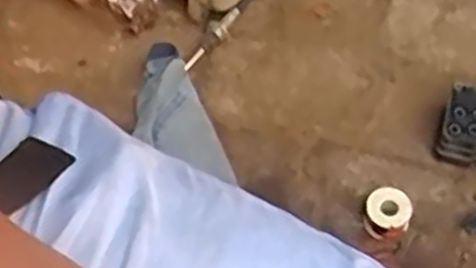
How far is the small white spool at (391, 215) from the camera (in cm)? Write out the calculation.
Opposite edges: (388, 186), (388, 238)
Actual size ≈ 5.1 cm
Size in the image = 238 - 186 = 52 px
Focal length ≈ 800 px
Depth = focal length × actual size / size in the image = 800 × 5.1 / 52 = 78.5 cm
